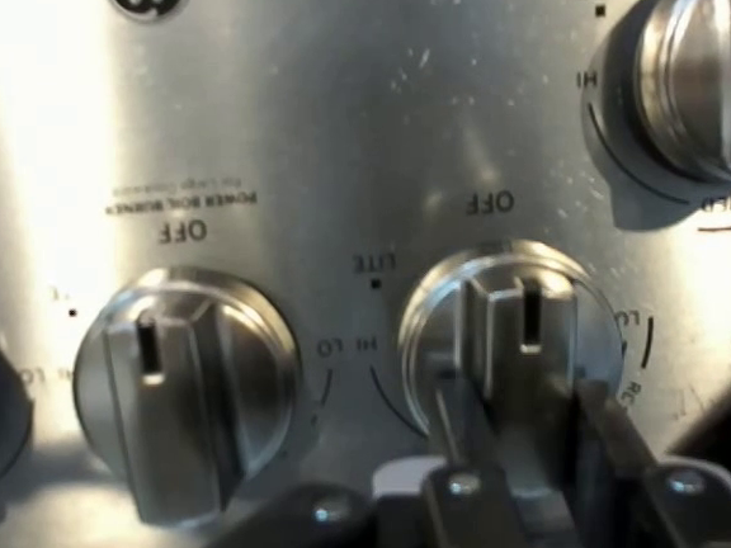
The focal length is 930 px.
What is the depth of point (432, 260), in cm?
18.8
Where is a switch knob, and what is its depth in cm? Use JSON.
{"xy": [185, 359], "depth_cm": 15.3}
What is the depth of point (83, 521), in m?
0.203
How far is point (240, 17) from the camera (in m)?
0.173
